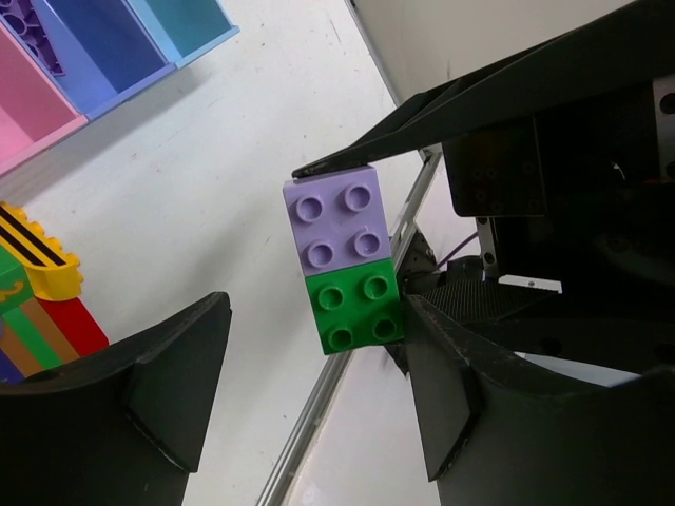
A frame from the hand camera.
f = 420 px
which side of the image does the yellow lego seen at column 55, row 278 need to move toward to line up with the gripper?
right
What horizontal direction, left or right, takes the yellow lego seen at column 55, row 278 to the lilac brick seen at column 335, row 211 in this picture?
right
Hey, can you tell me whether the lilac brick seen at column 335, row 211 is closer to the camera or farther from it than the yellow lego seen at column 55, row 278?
closer
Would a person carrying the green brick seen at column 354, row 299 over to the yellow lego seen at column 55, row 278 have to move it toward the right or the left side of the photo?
left
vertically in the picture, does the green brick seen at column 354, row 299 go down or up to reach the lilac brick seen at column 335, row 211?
up
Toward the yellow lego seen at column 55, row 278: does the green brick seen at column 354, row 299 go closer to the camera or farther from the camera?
farther
